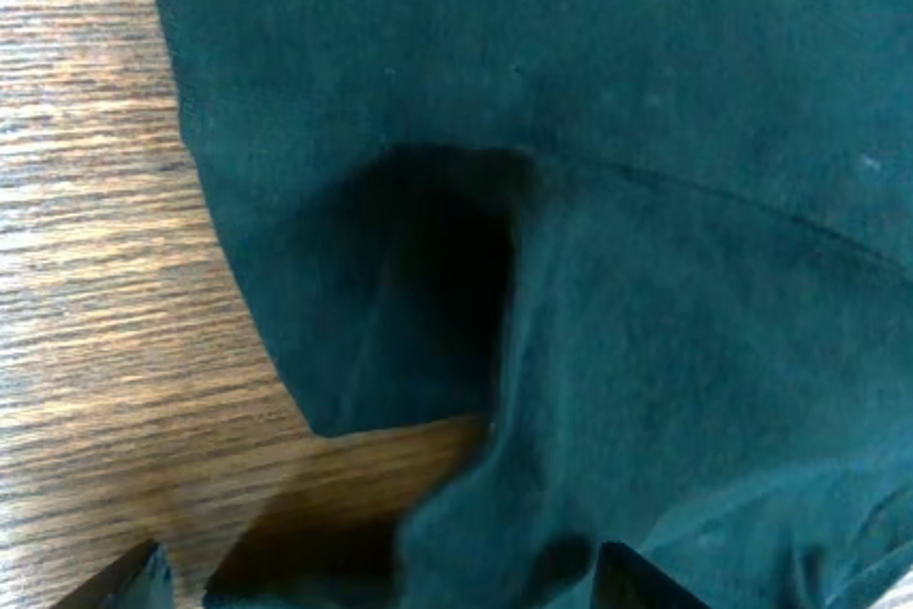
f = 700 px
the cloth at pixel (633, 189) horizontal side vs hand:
right
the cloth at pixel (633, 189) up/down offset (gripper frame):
1.8 inches up
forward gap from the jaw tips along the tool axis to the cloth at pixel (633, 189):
1.1 inches
